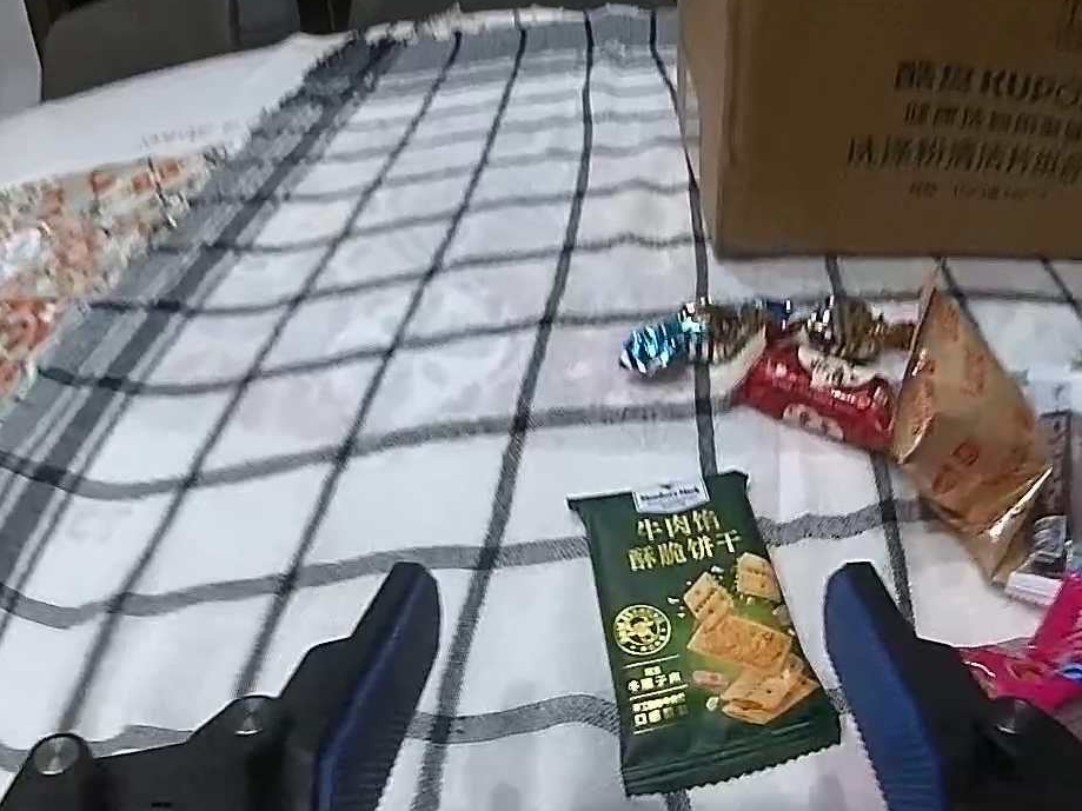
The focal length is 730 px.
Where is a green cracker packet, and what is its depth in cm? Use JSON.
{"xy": [721, 696], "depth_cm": 15.8}
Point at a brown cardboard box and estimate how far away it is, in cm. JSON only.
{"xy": [890, 74], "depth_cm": 24.6}
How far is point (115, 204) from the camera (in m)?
0.404
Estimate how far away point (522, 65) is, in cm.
53.1
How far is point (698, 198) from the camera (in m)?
0.352
